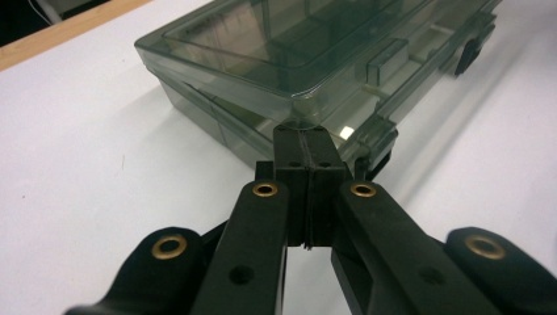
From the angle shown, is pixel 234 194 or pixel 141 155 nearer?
pixel 234 194

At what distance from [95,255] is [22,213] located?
0.184 ft

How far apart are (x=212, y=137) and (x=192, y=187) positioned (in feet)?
0.120

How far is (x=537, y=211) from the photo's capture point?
13.2cm

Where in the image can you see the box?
(289, 58)

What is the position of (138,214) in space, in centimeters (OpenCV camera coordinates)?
(-7.3, 3.0, 14.8)

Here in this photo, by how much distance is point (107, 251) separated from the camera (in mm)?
137

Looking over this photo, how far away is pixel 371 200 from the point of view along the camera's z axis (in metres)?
0.071

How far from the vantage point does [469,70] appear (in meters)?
0.197

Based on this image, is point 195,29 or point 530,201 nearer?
point 530,201

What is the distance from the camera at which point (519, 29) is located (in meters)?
0.222

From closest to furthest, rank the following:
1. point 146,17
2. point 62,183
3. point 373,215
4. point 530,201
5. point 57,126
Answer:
point 373,215
point 530,201
point 62,183
point 57,126
point 146,17

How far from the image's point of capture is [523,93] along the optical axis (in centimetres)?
17.9

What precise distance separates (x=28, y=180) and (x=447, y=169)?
0.782 feet

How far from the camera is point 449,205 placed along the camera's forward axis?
137 millimetres

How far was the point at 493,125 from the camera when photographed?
0.166 meters

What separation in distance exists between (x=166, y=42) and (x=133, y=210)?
0.097 metres

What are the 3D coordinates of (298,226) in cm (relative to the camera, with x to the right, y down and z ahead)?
(0.6, 2.0, 8.4)
